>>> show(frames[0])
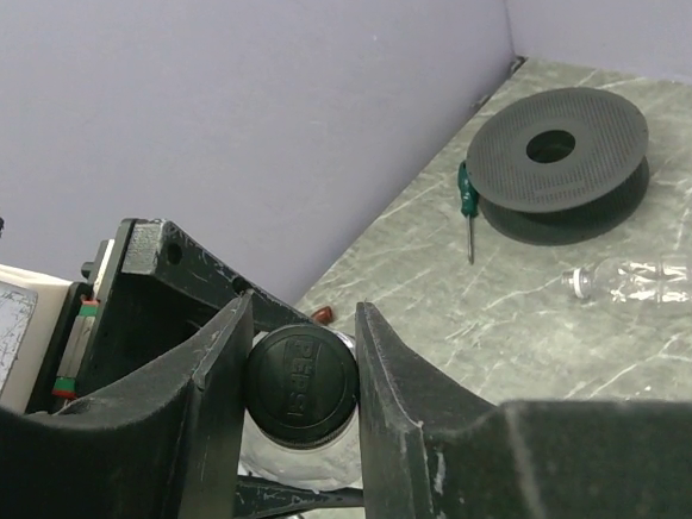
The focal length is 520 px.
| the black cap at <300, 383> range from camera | 12.4 centimetres. |
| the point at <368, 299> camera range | 68.4 centimetres. |
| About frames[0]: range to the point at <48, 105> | 46.9 centimetres. |
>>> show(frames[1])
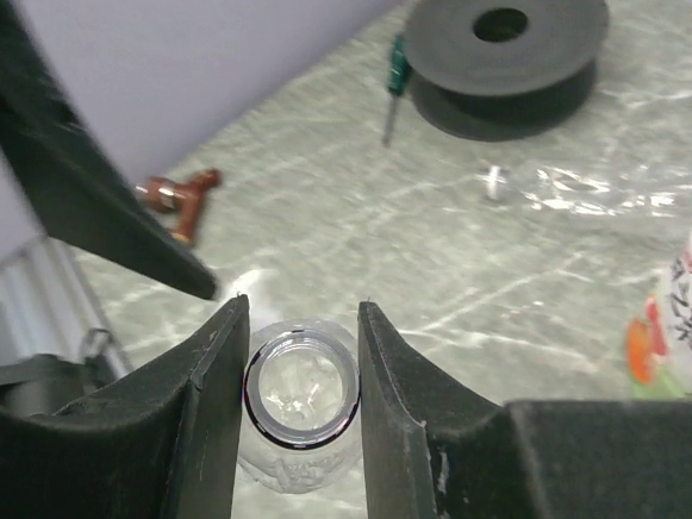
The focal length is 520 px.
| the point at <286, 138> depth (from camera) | 59.8 centimetres. |
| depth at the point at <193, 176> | 57.8 centimetres. |
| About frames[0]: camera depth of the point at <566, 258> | 59.7 centimetres. |
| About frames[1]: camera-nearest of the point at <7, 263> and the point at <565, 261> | The point at <565, 261>. |
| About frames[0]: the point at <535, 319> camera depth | 57.3 centimetres. |
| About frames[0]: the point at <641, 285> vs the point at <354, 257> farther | The point at <354, 257>. |
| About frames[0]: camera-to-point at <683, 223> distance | 56.4 centimetres. |
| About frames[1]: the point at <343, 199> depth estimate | 53.8 centimetres. |
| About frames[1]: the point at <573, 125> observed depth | 52.3 centimetres. |
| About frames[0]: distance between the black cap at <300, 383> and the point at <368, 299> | 56.2 centimetres. |
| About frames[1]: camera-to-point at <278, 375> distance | 12.6 centimetres. |
